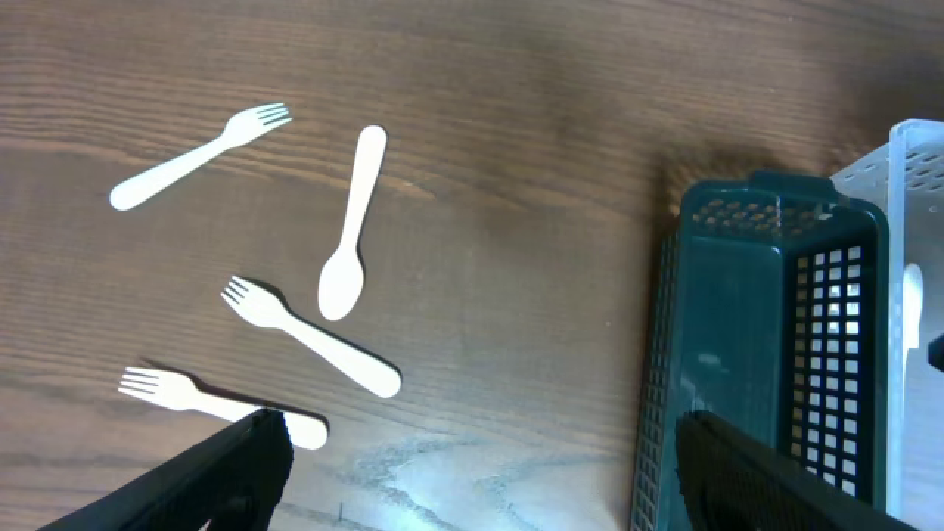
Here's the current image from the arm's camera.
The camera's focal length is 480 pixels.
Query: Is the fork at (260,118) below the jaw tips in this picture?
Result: No.
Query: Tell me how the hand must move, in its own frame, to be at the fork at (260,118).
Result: Go 18.0 cm to the left, 0.7 cm up and 34.2 cm forward.
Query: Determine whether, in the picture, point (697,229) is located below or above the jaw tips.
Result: In the picture, point (697,229) is above the jaw tips.
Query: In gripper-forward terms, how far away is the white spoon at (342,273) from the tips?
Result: 26.7 cm or so.
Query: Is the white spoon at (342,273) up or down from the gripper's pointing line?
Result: For pointing at the white spoon at (342,273), the required vertical shift in the end effector's frame is down.
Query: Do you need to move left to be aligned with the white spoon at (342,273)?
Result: yes
